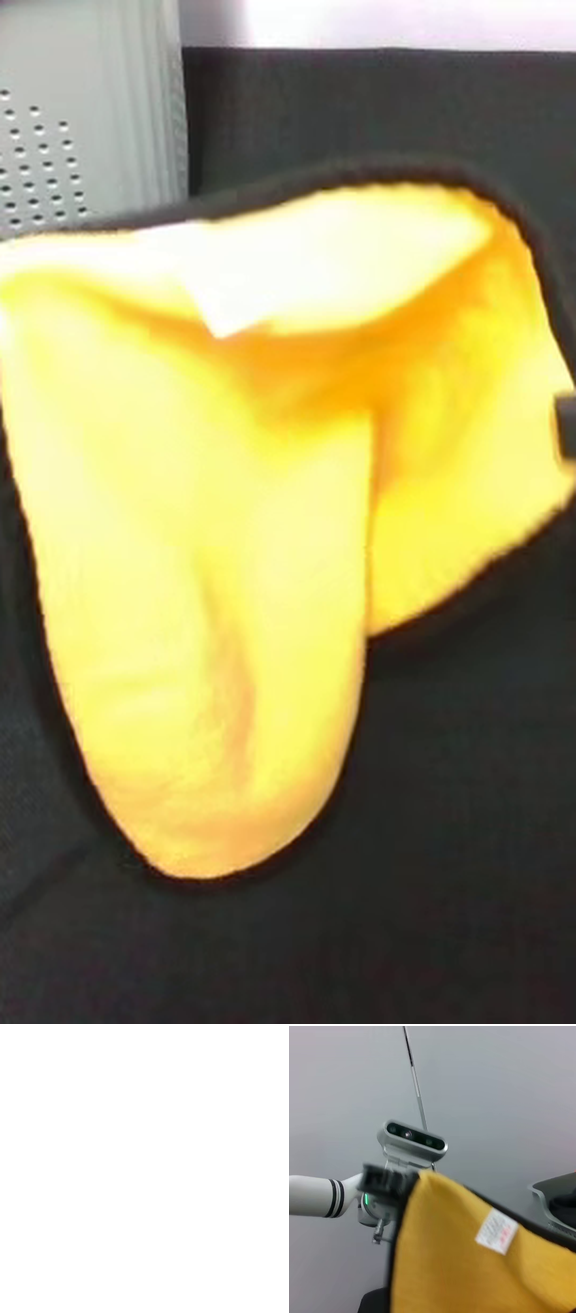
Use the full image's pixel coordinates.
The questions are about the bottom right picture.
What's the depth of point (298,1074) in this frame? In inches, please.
28 inches
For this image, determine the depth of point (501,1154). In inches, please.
30 inches
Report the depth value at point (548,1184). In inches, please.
25 inches
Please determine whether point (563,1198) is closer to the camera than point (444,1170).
yep
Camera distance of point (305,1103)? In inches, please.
28 inches
